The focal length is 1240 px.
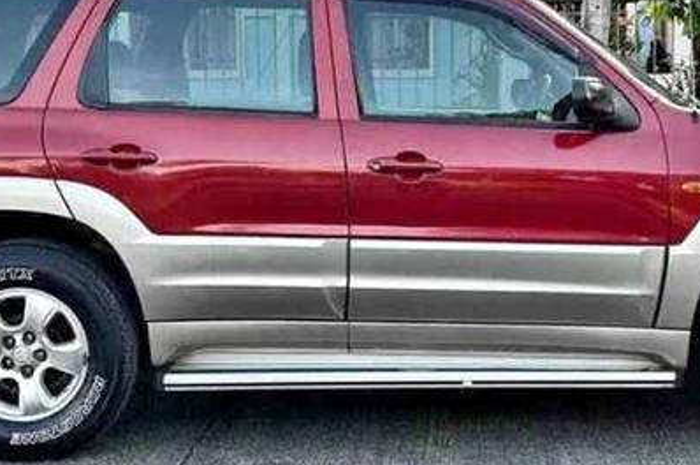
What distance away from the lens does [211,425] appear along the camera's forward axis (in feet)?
17.1

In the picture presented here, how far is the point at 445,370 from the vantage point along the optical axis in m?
4.70

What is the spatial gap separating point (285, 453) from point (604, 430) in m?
1.30

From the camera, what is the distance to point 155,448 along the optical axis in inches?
193

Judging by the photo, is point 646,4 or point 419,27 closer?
point 419,27

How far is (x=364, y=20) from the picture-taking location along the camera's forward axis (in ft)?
15.6

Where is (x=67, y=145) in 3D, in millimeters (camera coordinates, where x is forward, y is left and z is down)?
(4627, 1049, -326)

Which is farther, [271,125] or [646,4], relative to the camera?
[646,4]

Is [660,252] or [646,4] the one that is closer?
[660,252]

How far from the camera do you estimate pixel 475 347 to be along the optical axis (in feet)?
15.5

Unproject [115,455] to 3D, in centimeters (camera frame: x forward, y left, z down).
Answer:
(483, 90, 85)

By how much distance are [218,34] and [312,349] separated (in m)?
1.26

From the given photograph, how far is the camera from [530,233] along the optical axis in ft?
15.0

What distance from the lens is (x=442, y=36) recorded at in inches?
186

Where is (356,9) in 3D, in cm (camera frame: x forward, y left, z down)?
(475, -2, -86)

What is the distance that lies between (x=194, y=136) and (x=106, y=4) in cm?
64

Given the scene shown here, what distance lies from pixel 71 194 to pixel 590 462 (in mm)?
2179

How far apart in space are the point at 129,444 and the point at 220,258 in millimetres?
909

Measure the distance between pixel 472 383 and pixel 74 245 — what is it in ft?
5.24

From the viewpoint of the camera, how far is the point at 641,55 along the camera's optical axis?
11.2 metres

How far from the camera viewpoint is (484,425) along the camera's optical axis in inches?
203
